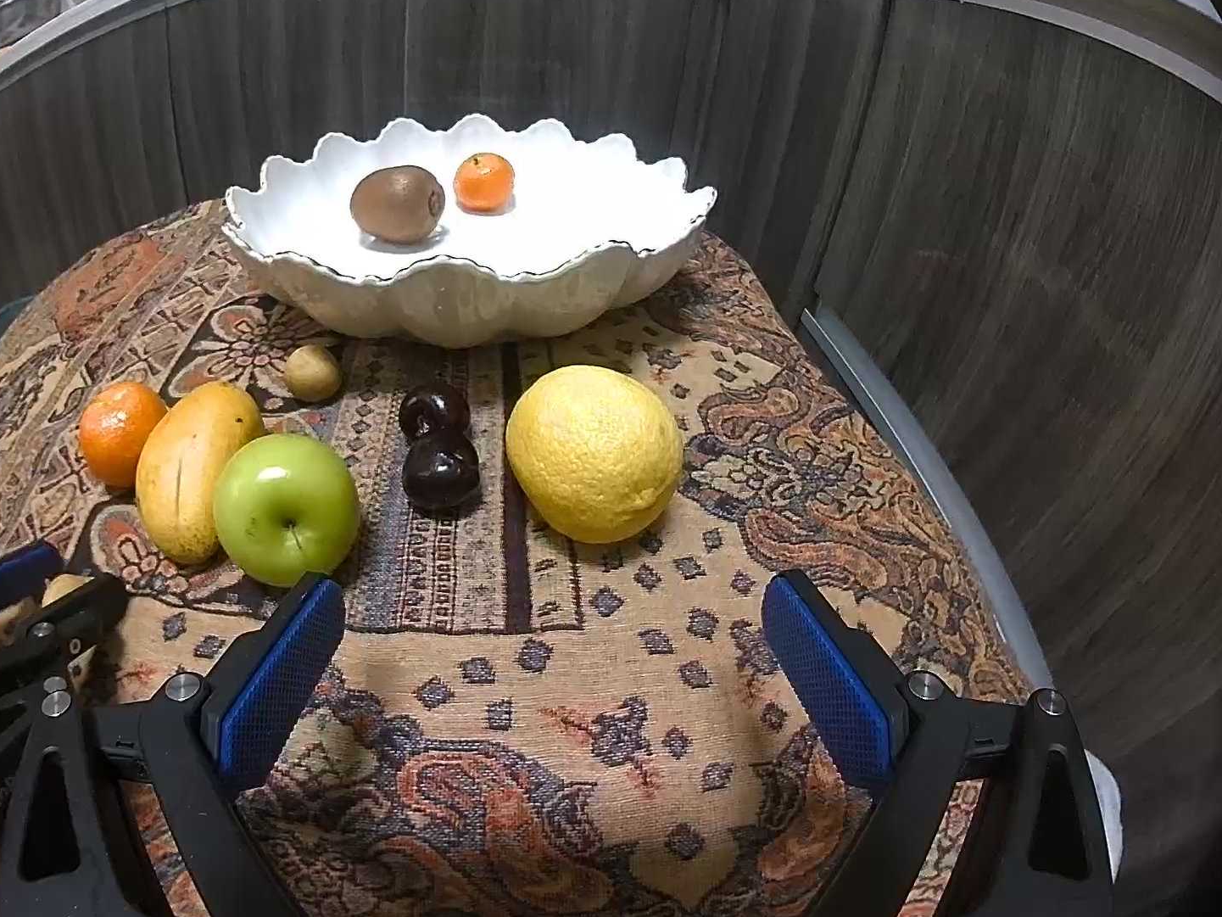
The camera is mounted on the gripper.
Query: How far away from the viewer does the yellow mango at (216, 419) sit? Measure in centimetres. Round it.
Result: approximately 16 cm
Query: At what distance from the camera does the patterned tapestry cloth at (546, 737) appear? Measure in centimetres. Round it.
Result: approximately 13 cm
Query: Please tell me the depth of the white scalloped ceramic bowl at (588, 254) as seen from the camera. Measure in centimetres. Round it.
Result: approximately 19 cm
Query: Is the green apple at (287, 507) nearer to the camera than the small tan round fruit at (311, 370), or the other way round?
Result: the green apple
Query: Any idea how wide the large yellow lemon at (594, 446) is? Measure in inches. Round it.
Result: approximately 2 in
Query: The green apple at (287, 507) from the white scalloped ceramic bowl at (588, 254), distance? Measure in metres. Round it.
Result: approximately 0.13 m
